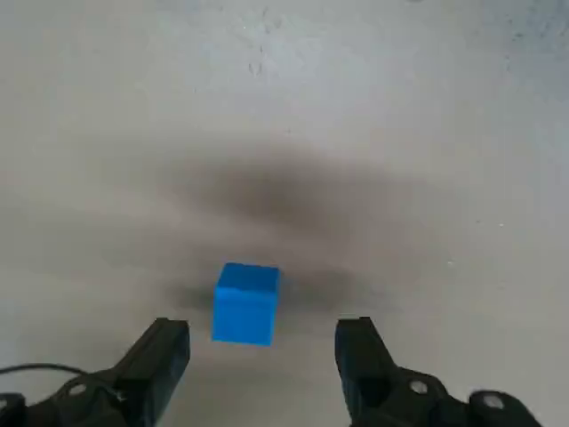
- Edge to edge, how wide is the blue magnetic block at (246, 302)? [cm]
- about 3.4cm
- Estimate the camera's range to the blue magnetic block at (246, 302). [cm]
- about 18.5cm
